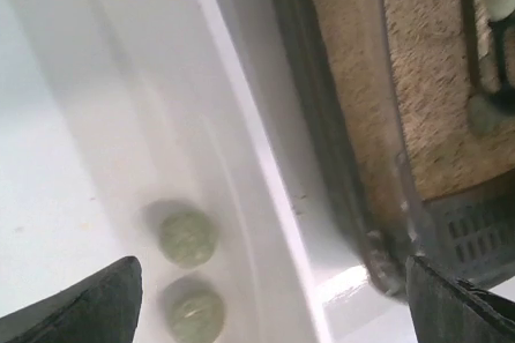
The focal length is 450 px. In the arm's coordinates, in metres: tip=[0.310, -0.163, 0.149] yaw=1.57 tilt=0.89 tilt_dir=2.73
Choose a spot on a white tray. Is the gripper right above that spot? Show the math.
White tray: pixel (80, 101)
Where the gripper would land: (186, 231)
Error right in the picture ≈ -0.052 m
Error up in the picture ≈ 0.071 m
Picture right, in the arm's axes = (cos(yaw), sin(yaw)) = (cos(1.57), sin(1.57)) = (0.001, 1.000)
Picture up, in the arm's axes = (-sin(yaw), cos(yaw)) = (-1.000, 0.001)
Move = error right × picture right + error up × picture up = -0.052 × (0.001, 1.000) + 0.071 × (-1.000, 0.001) = (-0.071, -0.052) m
Target = tip + move = (0.310, -0.163) + (-0.071, -0.052) = (0.239, -0.215) m
Distance to move = √((-0.071)² + (-0.052)²) = 0.088 m
Lined up (within 0.02 m)? 0.088 ≥ 0.02, so no
